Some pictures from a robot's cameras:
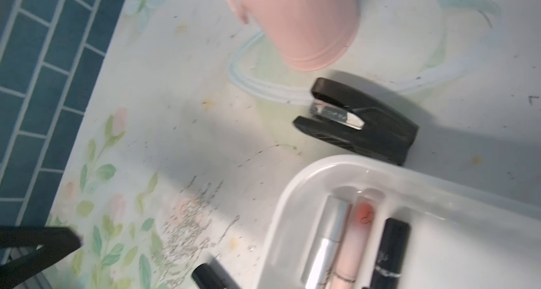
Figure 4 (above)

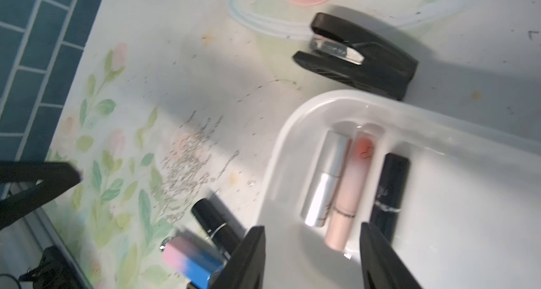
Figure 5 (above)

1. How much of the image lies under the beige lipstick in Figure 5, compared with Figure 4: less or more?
More.
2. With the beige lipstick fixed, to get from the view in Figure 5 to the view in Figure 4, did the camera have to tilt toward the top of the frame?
Yes.
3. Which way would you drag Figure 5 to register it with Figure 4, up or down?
Down.
